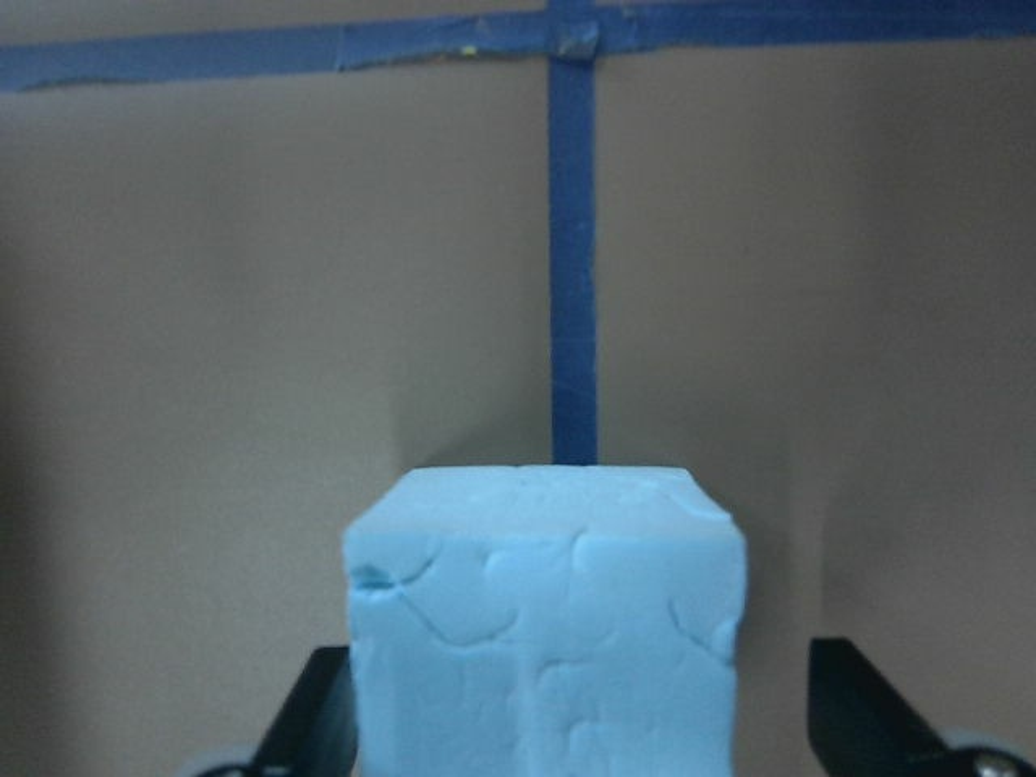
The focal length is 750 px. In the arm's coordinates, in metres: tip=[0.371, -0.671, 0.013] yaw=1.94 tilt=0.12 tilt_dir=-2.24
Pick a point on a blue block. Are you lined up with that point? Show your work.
Blue block: pixel (544, 614)
Going straight down, the gripper lands at: (576, 659)
Error right in the image: about -0.004 m
Error up in the image: about 0.025 m
Image right, in the arm's axes = (cos(yaw), sin(yaw)) = (cos(1.94), sin(1.94)) = (-0.361, 0.933)
Image up, in the arm's axes = (-sin(yaw), cos(yaw)) = (-0.933, -0.361)
Move = error right * image right + error up * image up = -0.004 * (-0.361, 0.933) + 0.025 * (-0.933, -0.361) = (-0.022, -0.013) m
New position = tip + move = (0.371, -0.671) + (-0.022, -0.013) = (0.349, -0.684) m
Distance to move = sqrt((-0.022)^2 + (-0.013)^2) = 0.026 m
Lined up (within 0.02 m)? 0.026 >= 0.02, so no
